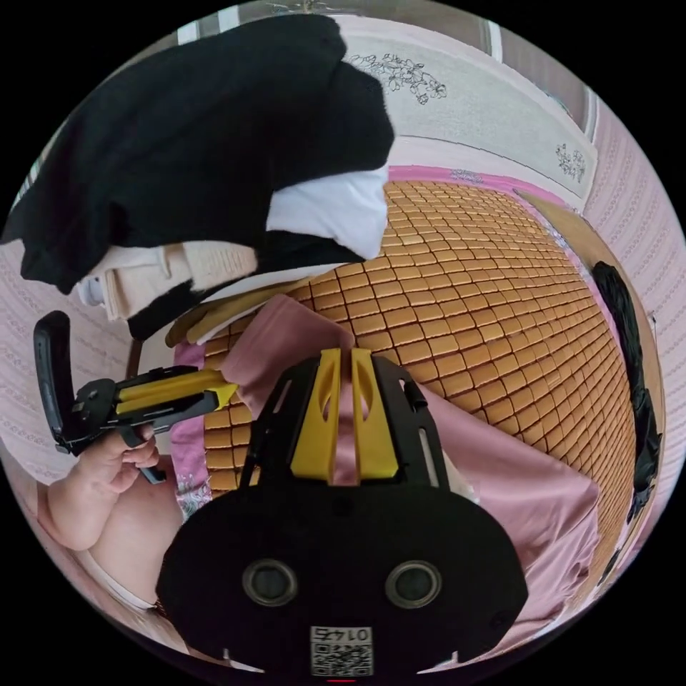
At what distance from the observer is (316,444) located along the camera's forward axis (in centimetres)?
6.7

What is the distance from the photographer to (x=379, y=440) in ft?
0.224

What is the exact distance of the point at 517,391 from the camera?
7.81 inches

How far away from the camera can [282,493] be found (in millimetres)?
47

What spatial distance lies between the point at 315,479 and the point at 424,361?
0.644 ft

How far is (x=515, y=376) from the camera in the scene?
207 millimetres

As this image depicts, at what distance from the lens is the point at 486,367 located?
0.215m

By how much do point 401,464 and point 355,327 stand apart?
188mm

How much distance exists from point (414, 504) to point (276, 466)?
4.5cm

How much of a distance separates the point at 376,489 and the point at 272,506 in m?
0.029

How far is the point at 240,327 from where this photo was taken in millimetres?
234

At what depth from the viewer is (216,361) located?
0.224 m

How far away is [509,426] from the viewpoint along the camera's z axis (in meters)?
0.186

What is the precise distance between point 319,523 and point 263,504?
0.054ft

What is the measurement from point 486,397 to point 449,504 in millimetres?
214

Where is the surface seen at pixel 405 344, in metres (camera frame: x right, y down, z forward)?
(0.072, -0.008, 0.230)

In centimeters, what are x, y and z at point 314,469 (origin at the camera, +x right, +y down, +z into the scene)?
(-1.0, 3.9, 5.9)

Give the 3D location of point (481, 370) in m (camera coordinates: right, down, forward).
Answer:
(0.169, 0.025, 0.214)
